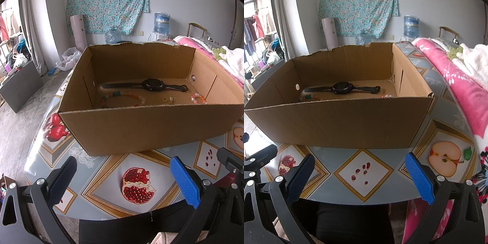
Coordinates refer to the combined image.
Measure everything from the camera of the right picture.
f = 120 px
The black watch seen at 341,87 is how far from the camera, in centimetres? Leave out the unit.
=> 27
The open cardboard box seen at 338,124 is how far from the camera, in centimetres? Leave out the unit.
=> 13
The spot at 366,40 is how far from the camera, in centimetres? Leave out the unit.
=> 150
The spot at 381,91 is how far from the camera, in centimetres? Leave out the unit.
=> 27
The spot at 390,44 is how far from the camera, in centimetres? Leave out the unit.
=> 23
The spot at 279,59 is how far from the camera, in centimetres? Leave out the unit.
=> 104
